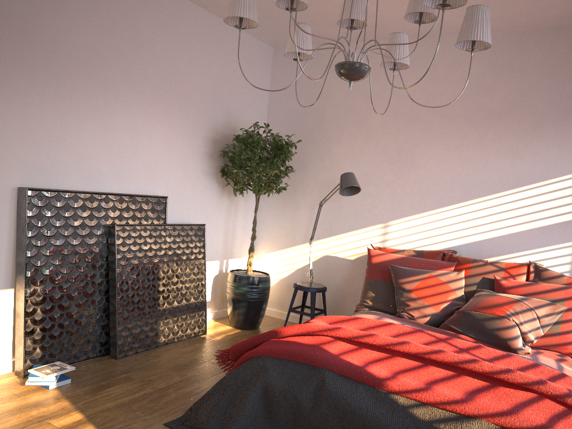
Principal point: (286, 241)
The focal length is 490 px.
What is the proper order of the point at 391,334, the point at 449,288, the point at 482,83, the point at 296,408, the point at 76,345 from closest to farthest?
the point at 296,408
the point at 391,334
the point at 76,345
the point at 449,288
the point at 482,83

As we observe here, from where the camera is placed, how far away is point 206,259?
4904 millimetres

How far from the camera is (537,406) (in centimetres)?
227

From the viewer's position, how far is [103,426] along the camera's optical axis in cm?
272

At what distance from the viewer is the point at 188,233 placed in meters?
4.37

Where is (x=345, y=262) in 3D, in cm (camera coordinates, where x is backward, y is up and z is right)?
(-500, -21, 60)

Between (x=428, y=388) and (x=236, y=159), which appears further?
(x=236, y=159)

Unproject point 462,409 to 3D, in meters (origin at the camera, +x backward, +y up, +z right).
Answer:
(-2.29, -0.77, 0.81)

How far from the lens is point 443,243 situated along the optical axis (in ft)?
14.7

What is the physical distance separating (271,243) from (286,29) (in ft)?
7.13

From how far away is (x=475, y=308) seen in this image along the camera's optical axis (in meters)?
3.45

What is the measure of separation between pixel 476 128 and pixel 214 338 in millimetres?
2968

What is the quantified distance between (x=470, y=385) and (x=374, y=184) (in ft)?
8.80

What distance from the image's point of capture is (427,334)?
295cm

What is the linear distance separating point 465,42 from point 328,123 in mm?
2737

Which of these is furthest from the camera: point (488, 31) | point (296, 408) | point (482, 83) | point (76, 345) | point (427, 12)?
point (482, 83)

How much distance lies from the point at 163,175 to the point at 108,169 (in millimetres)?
578

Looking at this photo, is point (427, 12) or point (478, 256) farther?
point (478, 256)

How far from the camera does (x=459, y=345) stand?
2.83 metres

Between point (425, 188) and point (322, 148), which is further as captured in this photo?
point (322, 148)

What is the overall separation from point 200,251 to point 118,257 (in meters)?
0.92

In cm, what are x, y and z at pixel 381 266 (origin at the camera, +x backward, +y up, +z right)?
(-415, -21, 80)

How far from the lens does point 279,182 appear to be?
4.69 meters
